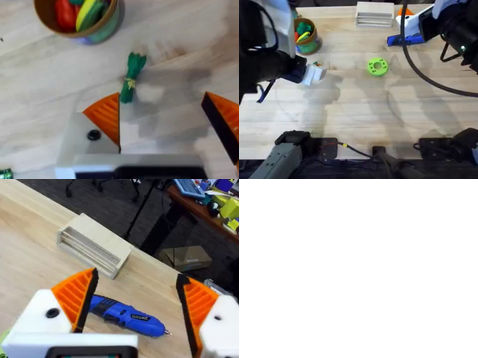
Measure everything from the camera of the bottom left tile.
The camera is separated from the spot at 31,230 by 51.2 centimeters.
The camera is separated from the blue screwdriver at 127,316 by 41.5 centimeters.
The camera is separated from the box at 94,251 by 50.1 centimeters.
